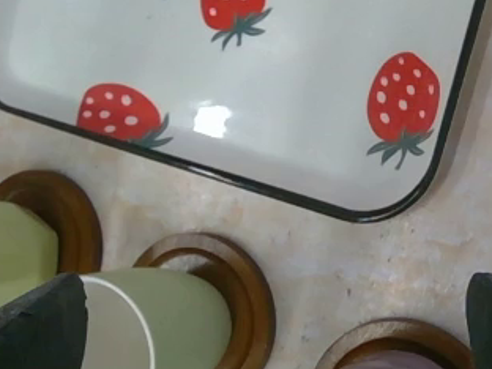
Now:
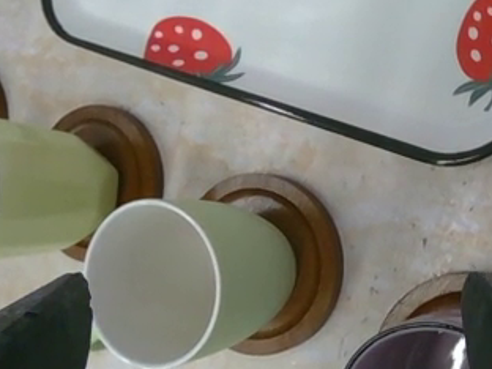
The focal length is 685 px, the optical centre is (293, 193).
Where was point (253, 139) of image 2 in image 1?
[184, 199]
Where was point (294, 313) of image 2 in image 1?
[232, 363]
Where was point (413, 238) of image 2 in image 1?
[339, 289]
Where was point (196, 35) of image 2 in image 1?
[125, 101]
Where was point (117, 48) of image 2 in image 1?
[49, 115]
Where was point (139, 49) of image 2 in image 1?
[71, 116]
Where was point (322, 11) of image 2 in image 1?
[243, 78]
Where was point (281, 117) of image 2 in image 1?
[210, 180]
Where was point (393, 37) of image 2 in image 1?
[309, 101]
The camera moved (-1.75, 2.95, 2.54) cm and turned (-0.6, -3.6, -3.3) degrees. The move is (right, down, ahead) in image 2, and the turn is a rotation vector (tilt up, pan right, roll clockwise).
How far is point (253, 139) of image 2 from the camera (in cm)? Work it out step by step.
Match in image 1: (184, 199)
Lens distortion: small
Without the rotation = (184, 199) rotated by (0.6, 3.6, 3.3) degrees = (228, 187)
Parallax in y = 187 − 139 = 48 px
Pixels from centre = 187 − 193 = -6 px
Depth = (focal length × move down − pixels from centre × move ahead) / parallax = (685 × 2.95 − (-6) × 2.54) / 48 = (2020.75 − (-15.24)) / 48 = 2035.99 / 48 = 42.4 cm
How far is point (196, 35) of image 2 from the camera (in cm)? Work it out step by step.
Match in image 1: (125, 101)
Lens distortion: small
Without the rotation = (125, 101) rotated by (0.6, 3.6, 3.3) degrees = (175, 87)
Parallax in y = 87 − 35 = 52 px
Pixels from centre = 87 − 193 = -106 px
Depth = (focal length × move down − pixels from centre × move ahead) / parallax = (685 × 2.95 − (-106) × 2.54) / 52 = (2020.75 − (-269.24)) / 52 = 2289.99 / 52 = 44.0 cm
